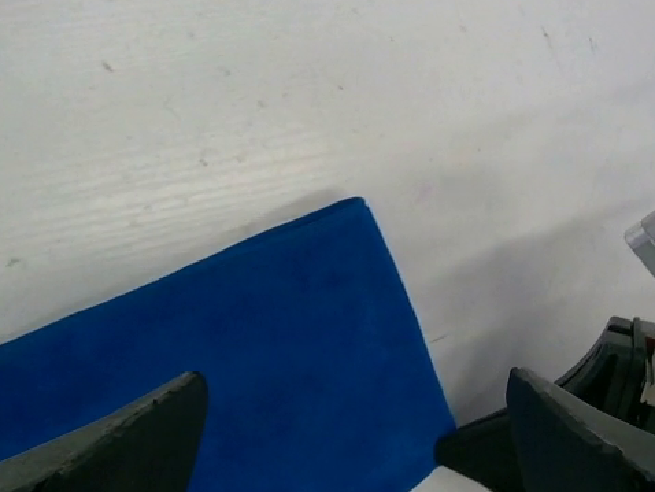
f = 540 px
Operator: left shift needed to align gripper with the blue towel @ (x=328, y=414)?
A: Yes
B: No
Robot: A
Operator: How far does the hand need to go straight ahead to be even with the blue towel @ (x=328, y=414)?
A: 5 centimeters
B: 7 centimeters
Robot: A
